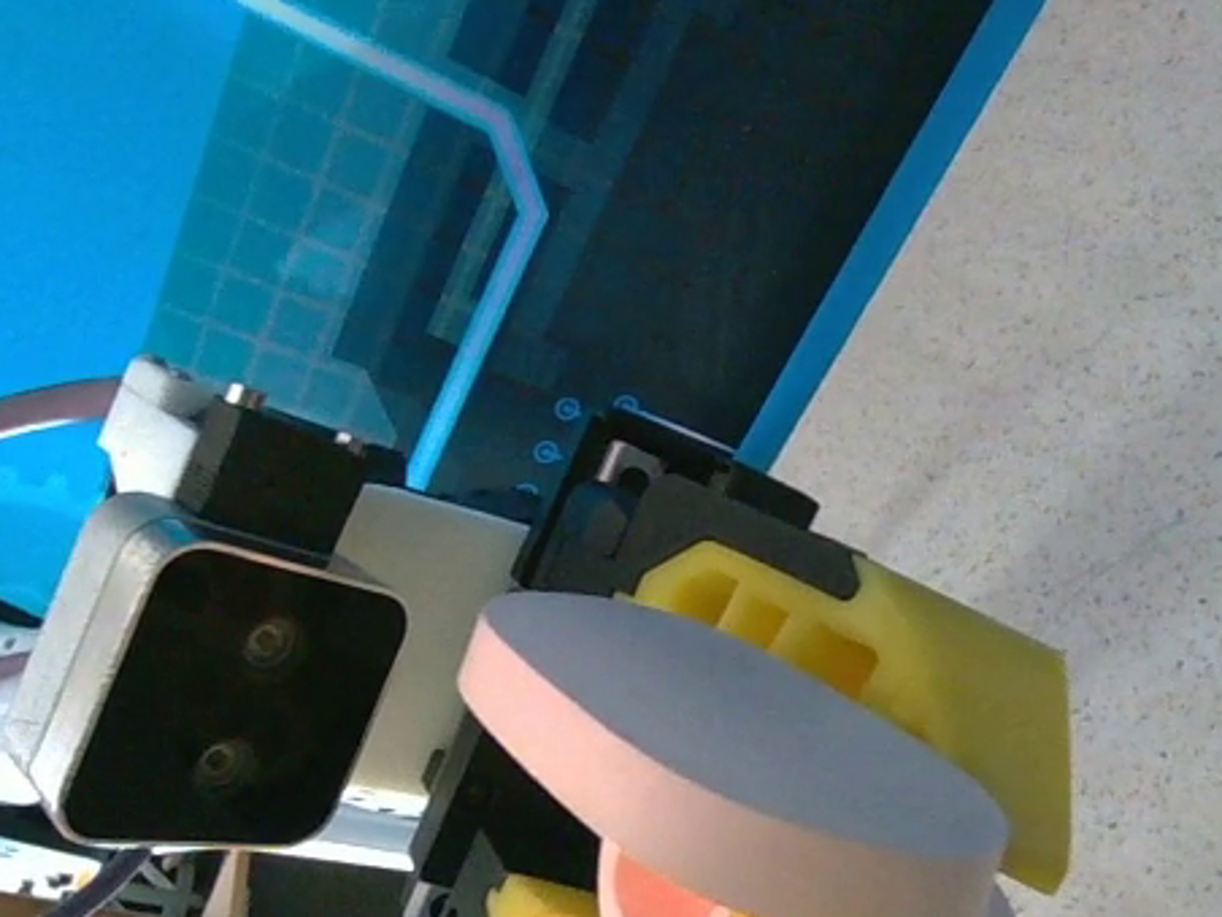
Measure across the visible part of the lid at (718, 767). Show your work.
Actual size: about 5.2 cm
Edge pixels: (473, 635), (985, 911)
Apparent size = sqrt((985 - 473)^2 + (911 - 635)^2) = 582 px
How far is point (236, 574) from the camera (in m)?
0.14
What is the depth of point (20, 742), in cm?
13.6
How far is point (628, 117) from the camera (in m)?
0.68
